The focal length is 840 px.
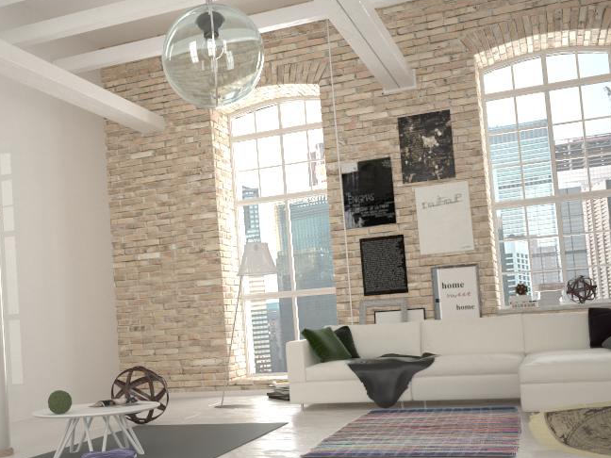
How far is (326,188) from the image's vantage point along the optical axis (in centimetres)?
1104

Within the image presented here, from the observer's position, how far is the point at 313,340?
8.25 meters

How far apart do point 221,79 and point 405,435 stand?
3.19 metres

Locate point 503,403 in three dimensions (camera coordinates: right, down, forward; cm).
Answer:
(176, 157, 782)

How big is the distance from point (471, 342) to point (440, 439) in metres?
2.73

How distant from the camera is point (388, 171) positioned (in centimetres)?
1013

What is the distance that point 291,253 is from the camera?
1109 centimetres

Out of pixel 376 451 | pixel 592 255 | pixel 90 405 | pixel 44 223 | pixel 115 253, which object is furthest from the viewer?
pixel 115 253

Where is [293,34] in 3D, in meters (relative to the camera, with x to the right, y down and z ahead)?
(-0.16, -2.40, 10.61)

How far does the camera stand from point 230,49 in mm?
3915

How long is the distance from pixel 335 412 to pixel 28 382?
3.45 m

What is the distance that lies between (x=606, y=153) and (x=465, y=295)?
229cm

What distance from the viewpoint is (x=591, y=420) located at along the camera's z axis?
5491 mm

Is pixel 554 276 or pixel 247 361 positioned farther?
pixel 247 361

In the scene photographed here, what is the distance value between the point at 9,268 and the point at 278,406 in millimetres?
3244

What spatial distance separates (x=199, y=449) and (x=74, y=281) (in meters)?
4.85

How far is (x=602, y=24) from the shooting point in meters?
9.68

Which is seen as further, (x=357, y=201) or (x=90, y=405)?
(x=357, y=201)

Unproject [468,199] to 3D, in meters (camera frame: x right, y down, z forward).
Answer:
(1.79, -0.32, 9.86)

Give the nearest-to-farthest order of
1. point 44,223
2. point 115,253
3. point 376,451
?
point 376,451 → point 44,223 → point 115,253

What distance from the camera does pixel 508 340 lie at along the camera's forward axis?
27.2 feet

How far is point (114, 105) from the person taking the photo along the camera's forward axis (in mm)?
9660
